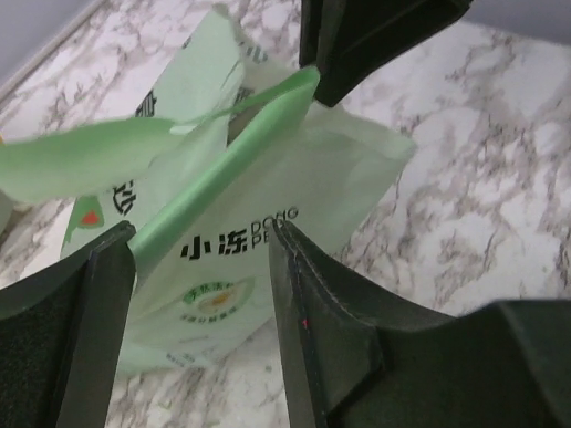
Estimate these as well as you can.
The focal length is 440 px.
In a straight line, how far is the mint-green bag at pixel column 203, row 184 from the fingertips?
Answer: 16 mm.
